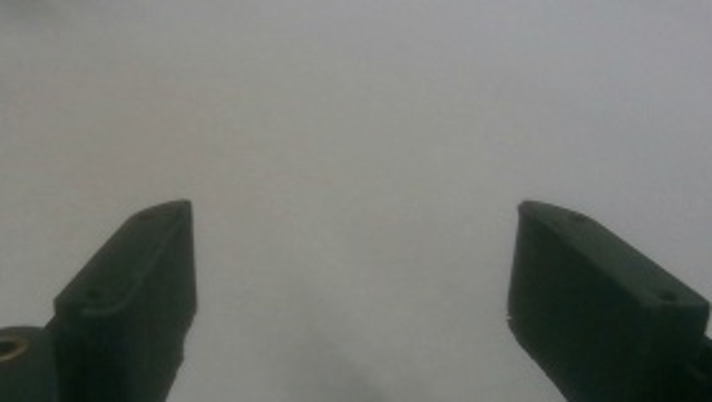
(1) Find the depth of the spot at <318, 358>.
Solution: 154 millimeters.
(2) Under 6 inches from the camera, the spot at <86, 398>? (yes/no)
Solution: Yes.
